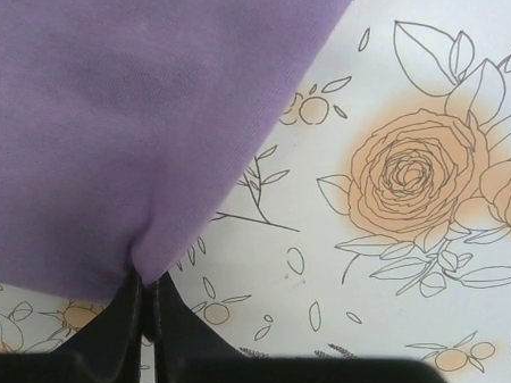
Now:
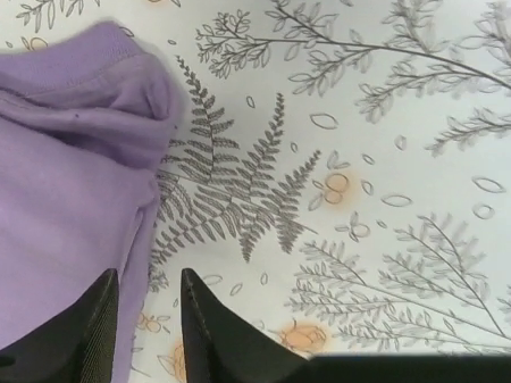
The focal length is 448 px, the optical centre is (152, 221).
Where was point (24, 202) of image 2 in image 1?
out of view
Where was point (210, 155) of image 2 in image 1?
out of view
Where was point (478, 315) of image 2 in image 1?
out of view
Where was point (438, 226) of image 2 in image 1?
out of view
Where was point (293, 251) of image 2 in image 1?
out of view
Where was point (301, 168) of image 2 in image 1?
out of view
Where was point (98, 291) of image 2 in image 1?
on the gripper
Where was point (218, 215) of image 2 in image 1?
out of view
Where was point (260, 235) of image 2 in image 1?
out of view
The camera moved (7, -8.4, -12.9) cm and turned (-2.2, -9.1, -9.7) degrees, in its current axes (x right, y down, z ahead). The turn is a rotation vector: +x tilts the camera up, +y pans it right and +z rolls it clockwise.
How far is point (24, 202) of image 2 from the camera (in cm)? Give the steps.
Same point in image 1: out of view, so can't triangulate
Depth ≈ 19.6 cm
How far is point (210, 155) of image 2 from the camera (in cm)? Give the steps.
Same point in image 1: out of view, so can't triangulate
Depth ≈ 19.4 cm
